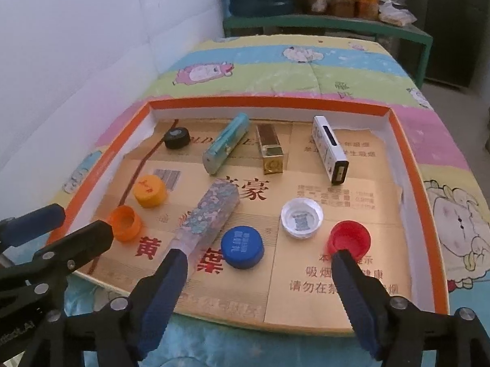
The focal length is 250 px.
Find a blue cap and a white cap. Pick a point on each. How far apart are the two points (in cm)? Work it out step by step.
Blue cap: at (242, 245), depth ~ 16.6 cm
White cap: at (302, 215), depth ~ 18.3 cm
Gap in the image plane ~ 4.7 cm
Depth gap = 18.3 - 16.6 = 1.7 cm
Total distance = sqrt(gap in the image plane**2 + depth gap**2) = sqrt(4.7**2 + 1.7**2) = 5.0 cm
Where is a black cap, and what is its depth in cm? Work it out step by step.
Pixel: (176, 136)
Edge pixels: (164, 142), (189, 133)
Size in the image = sqrt((189 - 164)**2 + (142 - 133)**2) = 27 px
Actual size ~ 2.9 cm
Depth = focal length * actual size / size in the image = 250 * 2.9 / 27 = 26.9 cm
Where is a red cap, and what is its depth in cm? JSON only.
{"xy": [350, 235], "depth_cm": 17.3}
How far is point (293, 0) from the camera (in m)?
0.76
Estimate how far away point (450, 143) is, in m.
0.25
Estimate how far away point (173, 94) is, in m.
0.37
